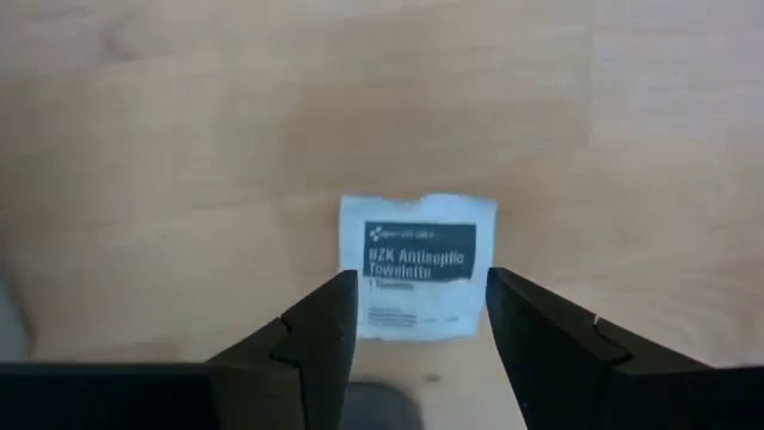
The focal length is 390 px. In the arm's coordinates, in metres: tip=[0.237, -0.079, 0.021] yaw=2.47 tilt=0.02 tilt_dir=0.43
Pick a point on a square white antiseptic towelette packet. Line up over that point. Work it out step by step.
Square white antiseptic towelette packet: pixel (414, 244)
Spot straight below the gripper: (417, 249)
Gap right in the picture ≈ -0.001 m
Gap up in the picture ≈ 0.002 m
Picture right, in the arm's axes = (cos(yaw), sin(yaw)) = (cos(2.47), sin(2.47)) = (-0.783, 0.622)
Picture up, in the arm's axes = (-sin(yaw), cos(yaw)) = (-0.622, -0.783)
Move = gap right * picture right + gap up * picture up = -0.001 * (-0.783, 0.622) + 0.002 * (-0.622, -0.783) = (0.000, -0.002) m
New position = tip + move = (0.237, -0.079) + (0.000, -0.002) = (0.237, -0.081) m
Length of the move = sqrt(0.000^2 + (-0.002)^2) = 0.002 m
Already lined up (within 0.02 m)? 0.002 < 0.02, so yes
